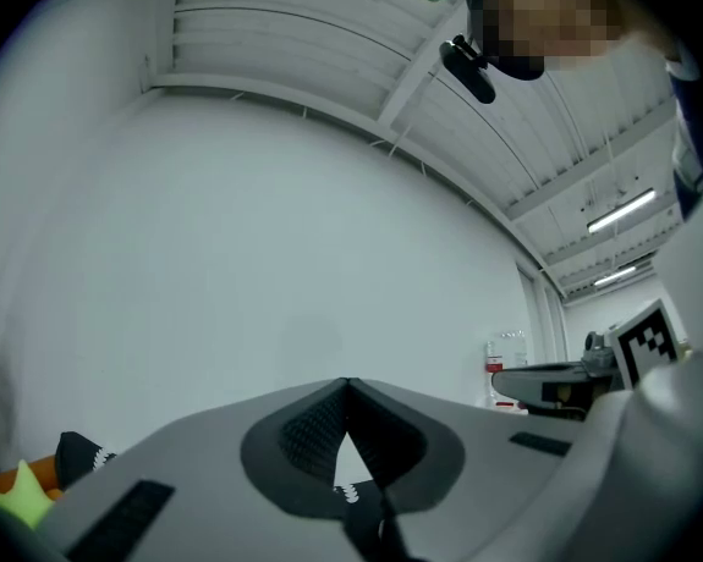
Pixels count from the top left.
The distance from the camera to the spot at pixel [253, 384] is 47.6 cm.
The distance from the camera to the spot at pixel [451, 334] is 94.4 cm.
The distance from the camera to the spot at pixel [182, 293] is 47.2 cm.
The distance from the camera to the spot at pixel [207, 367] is 43.3 cm.
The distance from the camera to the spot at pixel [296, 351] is 57.7 cm.
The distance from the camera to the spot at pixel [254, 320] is 55.4 cm.
